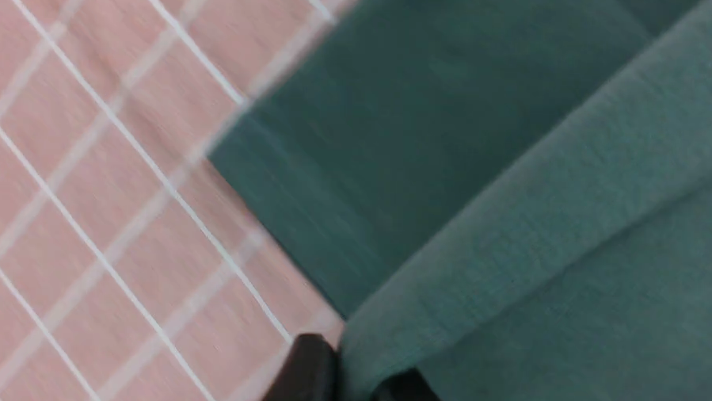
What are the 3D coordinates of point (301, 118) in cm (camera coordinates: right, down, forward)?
(-2.0, -3.0, 26.0)

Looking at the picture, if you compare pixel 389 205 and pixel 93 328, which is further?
pixel 93 328

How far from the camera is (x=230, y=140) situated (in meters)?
0.273

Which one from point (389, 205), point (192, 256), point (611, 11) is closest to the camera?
point (611, 11)

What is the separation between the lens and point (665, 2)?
223 mm

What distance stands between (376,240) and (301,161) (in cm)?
4.0

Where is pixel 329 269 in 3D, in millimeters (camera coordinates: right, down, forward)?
(-10, 25, 264)

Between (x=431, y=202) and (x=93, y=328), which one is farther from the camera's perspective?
(x=93, y=328)

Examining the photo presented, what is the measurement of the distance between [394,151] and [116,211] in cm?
12.3

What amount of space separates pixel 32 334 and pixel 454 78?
217 mm

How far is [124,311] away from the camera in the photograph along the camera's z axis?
29.8 cm

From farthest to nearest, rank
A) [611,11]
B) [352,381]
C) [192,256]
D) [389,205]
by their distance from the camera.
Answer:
[192,256] > [389,205] > [611,11] > [352,381]

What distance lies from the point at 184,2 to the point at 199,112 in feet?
0.138

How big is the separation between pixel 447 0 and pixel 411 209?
0.071 m

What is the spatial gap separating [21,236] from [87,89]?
0.244 feet

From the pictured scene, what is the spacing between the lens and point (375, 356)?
4.04 inches

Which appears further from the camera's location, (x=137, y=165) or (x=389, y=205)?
(x=137, y=165)

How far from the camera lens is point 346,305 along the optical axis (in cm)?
26.4

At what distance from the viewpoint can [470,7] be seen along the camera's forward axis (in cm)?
23.7

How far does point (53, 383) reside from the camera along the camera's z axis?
1.031 ft

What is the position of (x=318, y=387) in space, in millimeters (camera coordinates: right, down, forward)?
(-5, 25, 95)

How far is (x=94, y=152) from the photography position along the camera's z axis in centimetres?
29.4

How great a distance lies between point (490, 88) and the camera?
24.1cm
